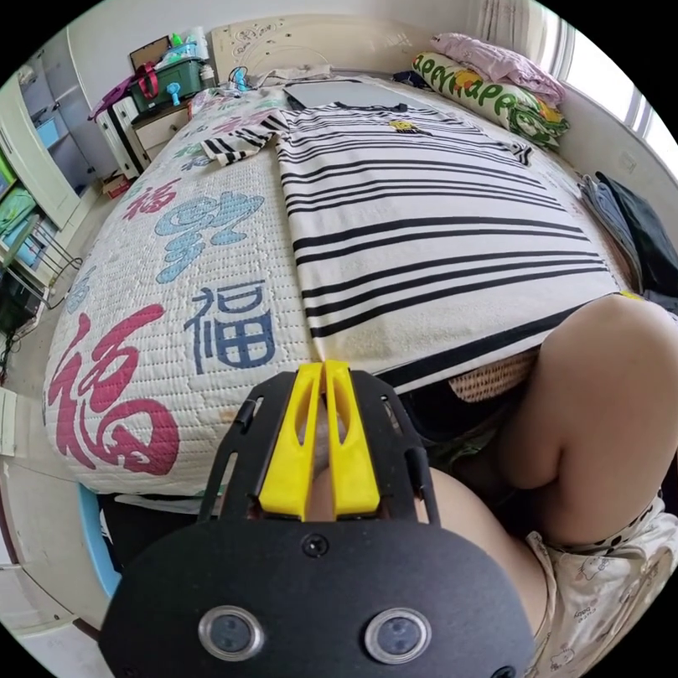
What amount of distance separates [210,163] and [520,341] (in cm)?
70.1

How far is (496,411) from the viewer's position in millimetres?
265

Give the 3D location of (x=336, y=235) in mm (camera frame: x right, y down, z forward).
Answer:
(-2, -135, 295)

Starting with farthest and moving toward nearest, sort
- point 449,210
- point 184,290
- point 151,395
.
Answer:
1. point 449,210
2. point 184,290
3. point 151,395

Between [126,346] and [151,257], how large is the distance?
16.0 centimetres

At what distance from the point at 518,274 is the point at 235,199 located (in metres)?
0.468

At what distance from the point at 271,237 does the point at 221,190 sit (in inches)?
8.06

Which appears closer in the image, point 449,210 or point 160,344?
point 160,344

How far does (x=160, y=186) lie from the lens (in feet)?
1.302

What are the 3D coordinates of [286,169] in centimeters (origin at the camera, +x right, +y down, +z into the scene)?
(-9.2, -32.2, 37.7)

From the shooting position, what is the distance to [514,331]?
0.243 meters

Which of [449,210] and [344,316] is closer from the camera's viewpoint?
[344,316]

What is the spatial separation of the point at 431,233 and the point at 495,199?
0.237 metres

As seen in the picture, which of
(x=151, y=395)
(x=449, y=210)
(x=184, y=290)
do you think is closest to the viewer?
(x=151, y=395)

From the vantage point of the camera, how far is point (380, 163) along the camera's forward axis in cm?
39.0

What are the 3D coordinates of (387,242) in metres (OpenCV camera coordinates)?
(0.063, -0.124, 0.290)

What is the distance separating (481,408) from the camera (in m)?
0.260

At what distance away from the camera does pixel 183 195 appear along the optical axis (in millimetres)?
368

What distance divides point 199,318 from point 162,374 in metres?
0.074

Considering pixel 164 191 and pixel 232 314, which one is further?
pixel 164 191

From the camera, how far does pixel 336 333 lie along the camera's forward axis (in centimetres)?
23.5

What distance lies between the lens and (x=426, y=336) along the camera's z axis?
23.4 centimetres

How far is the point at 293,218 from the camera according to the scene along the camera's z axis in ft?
1.018
